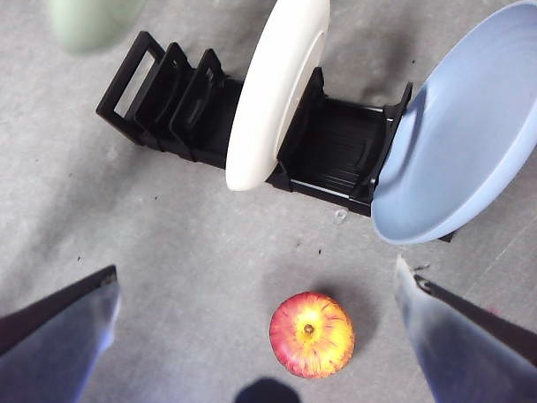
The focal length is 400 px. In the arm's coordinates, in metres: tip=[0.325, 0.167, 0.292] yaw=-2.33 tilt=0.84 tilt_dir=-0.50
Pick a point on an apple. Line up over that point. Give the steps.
Apple: at (312, 335)
Where the gripper would land: (332, 339)
Offset right in the image ≈ -0.016 m
Offset up in the image ≈ 0.004 m
Image right, in the arm's axes = (cos(yaw), sin(yaw)) = (cos(-2.33), sin(-2.33)) = (-0.688, -0.725)
Image up, in the arm's axes = (-sin(yaw), cos(yaw)) = (0.725, -0.688)
Move = offset right · image right + offset up · image up = -0.016 · (-0.688, -0.725) + 0.004 · (0.725, -0.688) = (0.014, 0.009) m
New position = tip + move = (0.325, 0.167) + (0.014, 0.009) = (0.339, 0.176) m
Length of the move = √(0.014² + 0.009²) = 0.017 m
Lined up before the move (within 0.02 m)? 0.017 < 0.02, so yes
